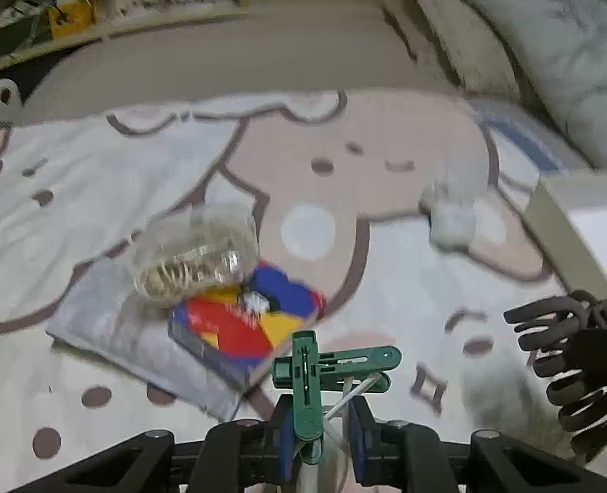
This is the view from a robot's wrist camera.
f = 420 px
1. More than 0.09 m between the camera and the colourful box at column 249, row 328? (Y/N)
Y.
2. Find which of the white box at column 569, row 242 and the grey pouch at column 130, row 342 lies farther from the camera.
white box
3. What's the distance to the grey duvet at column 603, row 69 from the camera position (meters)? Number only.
0.526
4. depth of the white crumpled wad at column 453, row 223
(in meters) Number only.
0.331
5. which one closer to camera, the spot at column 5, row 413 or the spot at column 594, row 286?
spot at column 5, row 413
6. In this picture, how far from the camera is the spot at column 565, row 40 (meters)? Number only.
0.556
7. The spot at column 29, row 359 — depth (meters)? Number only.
0.228
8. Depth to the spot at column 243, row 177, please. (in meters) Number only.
0.387
